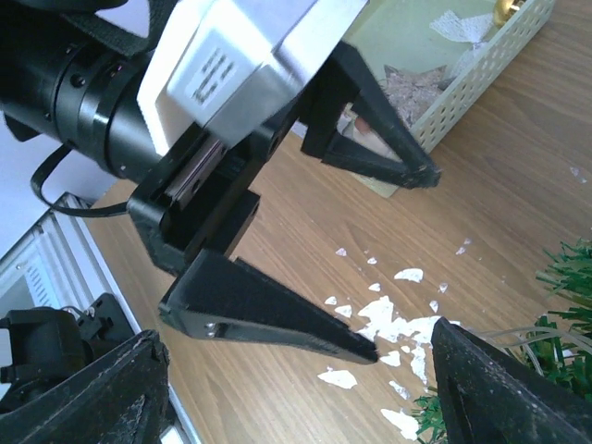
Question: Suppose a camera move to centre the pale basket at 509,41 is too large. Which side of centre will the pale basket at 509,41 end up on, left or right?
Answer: Left

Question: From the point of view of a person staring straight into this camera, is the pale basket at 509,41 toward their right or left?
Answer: Left

